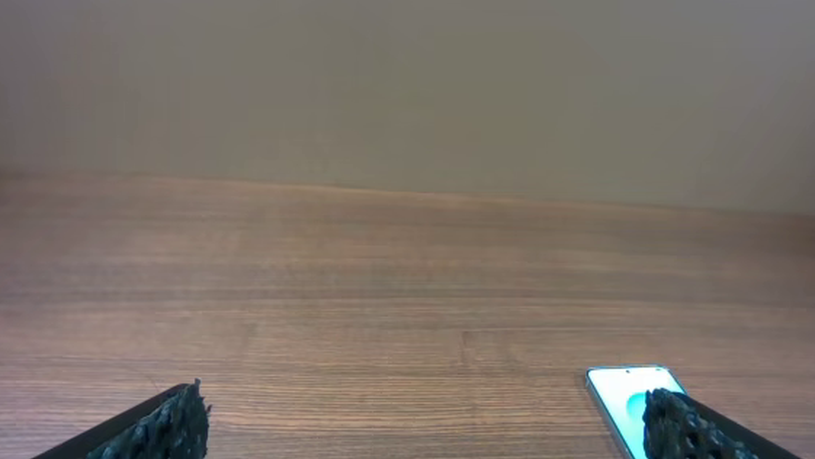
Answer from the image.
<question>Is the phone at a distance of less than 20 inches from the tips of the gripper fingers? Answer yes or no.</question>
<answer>yes</answer>
